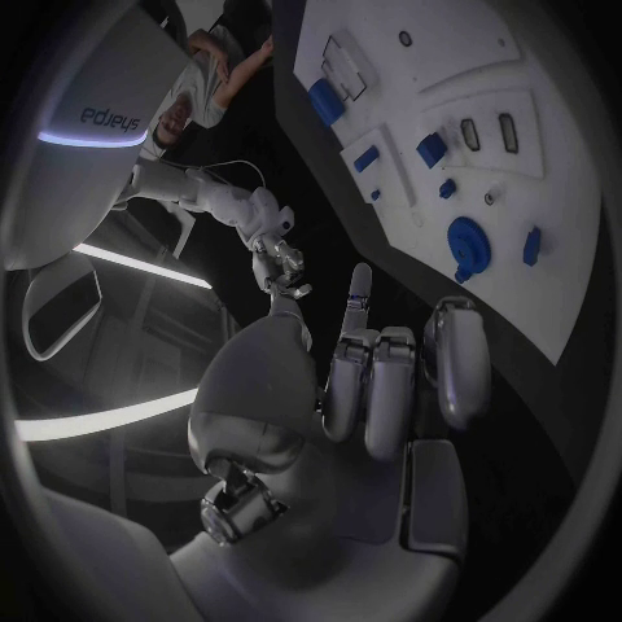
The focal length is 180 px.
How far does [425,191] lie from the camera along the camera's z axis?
0.644 feet

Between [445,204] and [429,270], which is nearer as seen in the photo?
[445,204]

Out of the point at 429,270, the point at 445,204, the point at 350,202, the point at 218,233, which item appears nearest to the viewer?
the point at 445,204

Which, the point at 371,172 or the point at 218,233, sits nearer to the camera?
the point at 371,172

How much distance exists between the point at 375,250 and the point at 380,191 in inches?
12.21

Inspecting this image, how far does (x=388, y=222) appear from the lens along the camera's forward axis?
0.37m

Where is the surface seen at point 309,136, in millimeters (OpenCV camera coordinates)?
(-15, -400, 413)

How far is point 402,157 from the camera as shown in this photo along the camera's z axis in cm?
19.2

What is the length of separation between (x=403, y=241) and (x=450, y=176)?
0.735 ft

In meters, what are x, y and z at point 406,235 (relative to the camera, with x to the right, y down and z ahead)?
(0.192, -0.128, 0.329)

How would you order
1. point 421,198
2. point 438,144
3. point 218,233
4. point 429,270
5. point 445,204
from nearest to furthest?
point 438,144, point 445,204, point 421,198, point 429,270, point 218,233

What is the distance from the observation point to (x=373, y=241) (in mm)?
541

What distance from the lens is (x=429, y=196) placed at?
0.642 ft

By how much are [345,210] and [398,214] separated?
1.033ft

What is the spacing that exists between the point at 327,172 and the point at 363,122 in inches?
12.58

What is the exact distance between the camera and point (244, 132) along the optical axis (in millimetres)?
687

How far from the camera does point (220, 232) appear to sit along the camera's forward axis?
2.898ft

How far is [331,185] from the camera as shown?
1.805ft

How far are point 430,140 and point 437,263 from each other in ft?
0.69

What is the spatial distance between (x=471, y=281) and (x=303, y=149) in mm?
584

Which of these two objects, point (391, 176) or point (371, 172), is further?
point (371, 172)

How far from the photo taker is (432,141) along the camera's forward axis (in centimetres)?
11.6

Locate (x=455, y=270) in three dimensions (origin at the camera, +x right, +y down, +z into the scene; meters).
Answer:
(0.229, -0.054, 0.231)
